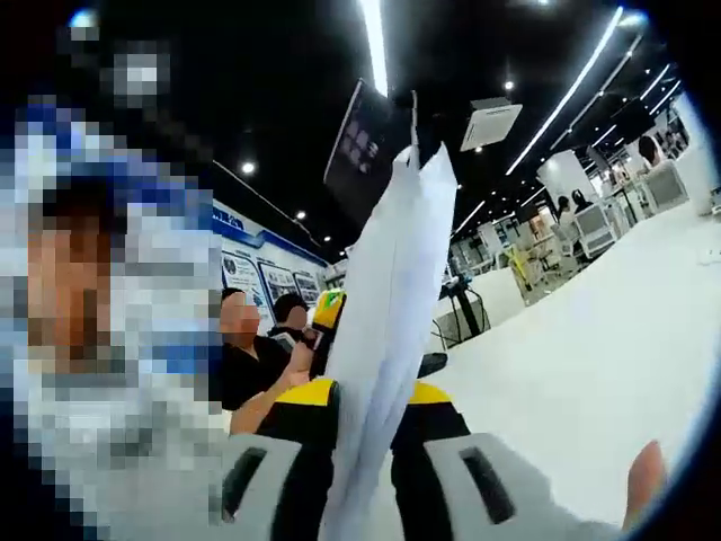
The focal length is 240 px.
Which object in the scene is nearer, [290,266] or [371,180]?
[371,180]

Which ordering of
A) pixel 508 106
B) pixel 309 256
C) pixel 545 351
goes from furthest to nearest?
pixel 309 256
pixel 508 106
pixel 545 351

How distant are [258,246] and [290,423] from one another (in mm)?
3097

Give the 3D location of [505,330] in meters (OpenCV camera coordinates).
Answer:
(0.308, 0.122, 0.433)

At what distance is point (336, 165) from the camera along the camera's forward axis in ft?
3.20

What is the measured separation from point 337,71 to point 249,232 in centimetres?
216.8

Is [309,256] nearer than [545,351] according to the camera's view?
No

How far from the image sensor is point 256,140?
7.035ft

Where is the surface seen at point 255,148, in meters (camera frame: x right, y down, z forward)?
(-1.222, -1.442, 2.247)

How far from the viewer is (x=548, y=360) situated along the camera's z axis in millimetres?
228

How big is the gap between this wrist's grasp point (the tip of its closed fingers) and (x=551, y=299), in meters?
0.54

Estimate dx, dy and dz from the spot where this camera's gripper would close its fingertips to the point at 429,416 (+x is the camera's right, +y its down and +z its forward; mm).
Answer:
(14, -2, -53)

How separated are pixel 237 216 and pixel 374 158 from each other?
244.3cm

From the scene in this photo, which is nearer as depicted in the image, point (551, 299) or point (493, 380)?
point (493, 380)

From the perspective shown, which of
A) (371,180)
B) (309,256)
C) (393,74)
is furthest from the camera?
(309,256)

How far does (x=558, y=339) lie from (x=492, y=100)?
338.5 centimetres

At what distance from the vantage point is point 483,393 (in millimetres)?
249

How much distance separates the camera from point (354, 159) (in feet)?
2.85

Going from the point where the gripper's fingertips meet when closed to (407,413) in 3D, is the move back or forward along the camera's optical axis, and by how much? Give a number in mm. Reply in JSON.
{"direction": "back", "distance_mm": 48}

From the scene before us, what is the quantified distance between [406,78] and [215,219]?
2536 millimetres

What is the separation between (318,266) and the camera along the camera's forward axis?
514.9cm

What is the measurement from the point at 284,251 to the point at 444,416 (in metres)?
3.82

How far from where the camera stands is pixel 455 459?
0.05m

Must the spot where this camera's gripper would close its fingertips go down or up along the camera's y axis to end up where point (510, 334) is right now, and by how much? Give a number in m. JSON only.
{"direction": "down", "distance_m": 0.066}

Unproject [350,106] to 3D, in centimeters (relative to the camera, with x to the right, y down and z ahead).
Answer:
(-3.9, -60.8, 70.6)

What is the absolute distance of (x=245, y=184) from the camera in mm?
2704

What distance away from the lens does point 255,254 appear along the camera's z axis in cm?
271.8
